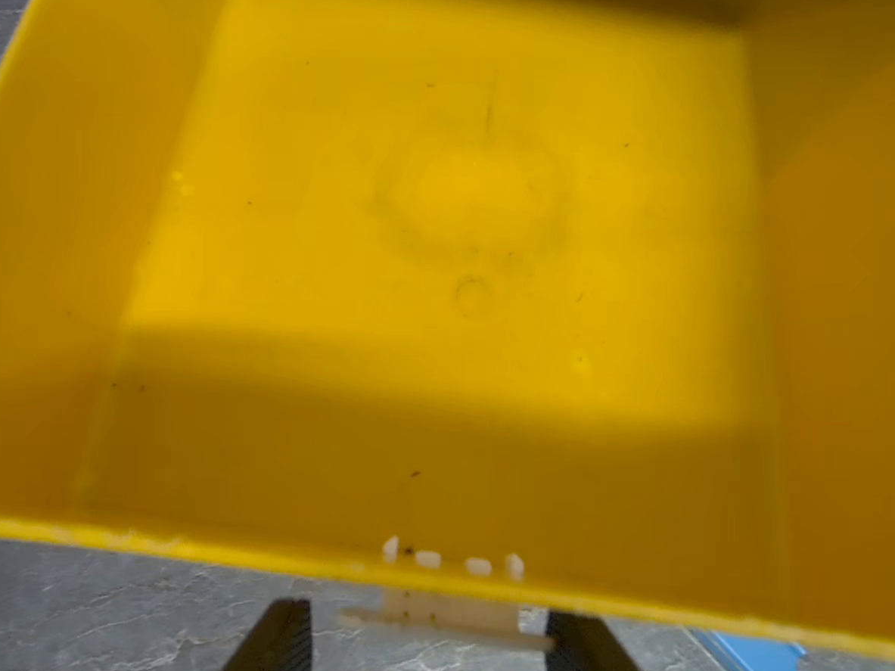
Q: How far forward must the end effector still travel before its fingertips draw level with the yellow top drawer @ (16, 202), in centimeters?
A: I'd say 3.3 centimeters.
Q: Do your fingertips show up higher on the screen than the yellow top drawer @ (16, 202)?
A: No.
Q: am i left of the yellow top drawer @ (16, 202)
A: no
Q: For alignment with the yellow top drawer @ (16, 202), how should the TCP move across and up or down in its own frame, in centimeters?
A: Shift 7.5 centimeters left and 6.6 centimeters up.
